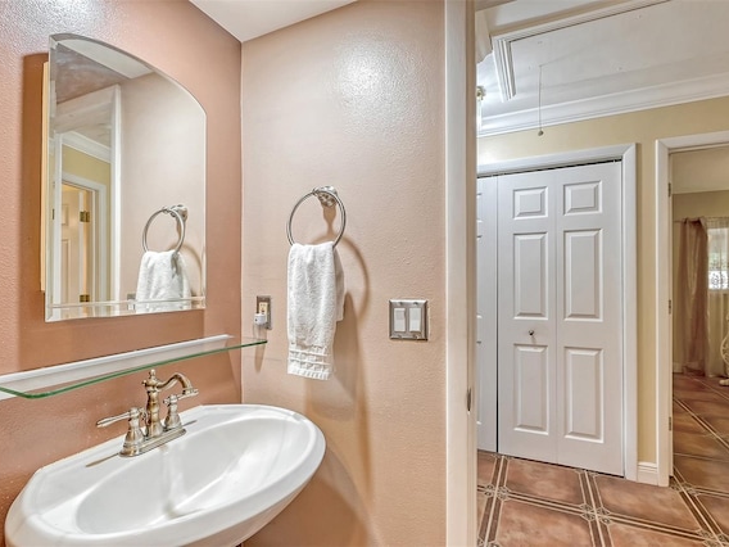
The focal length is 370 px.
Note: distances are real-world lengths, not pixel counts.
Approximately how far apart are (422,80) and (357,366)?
36.0 inches

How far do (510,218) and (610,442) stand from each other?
152 centimetres

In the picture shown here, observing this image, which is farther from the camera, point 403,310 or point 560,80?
point 560,80

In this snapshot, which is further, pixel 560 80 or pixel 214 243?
pixel 560 80

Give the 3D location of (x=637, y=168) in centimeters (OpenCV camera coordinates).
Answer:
(161, -62, 219)

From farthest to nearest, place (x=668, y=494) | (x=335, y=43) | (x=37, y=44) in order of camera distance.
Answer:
1. (x=668, y=494)
2. (x=335, y=43)
3. (x=37, y=44)

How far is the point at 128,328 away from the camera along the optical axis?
3.44 feet

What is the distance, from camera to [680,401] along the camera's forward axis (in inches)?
148

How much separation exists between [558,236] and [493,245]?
400mm

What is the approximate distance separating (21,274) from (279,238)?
698 mm

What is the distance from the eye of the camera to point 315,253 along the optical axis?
1158mm

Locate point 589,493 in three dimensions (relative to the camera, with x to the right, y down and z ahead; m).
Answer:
(1.28, 1.25, 2.10)

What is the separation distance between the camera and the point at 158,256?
1.15 metres

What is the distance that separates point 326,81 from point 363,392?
41.4 inches

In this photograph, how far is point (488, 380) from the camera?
2.57m

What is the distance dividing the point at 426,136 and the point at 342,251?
441mm

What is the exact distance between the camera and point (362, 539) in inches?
46.9

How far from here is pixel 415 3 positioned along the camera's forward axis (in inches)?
44.6

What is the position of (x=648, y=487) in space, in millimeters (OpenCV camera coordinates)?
(1648, 1240, 2146)

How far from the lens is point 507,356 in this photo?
8.25ft

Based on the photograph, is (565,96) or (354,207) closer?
(354,207)

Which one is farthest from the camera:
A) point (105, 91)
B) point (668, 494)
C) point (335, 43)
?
point (668, 494)

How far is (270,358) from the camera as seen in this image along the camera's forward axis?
1.34m
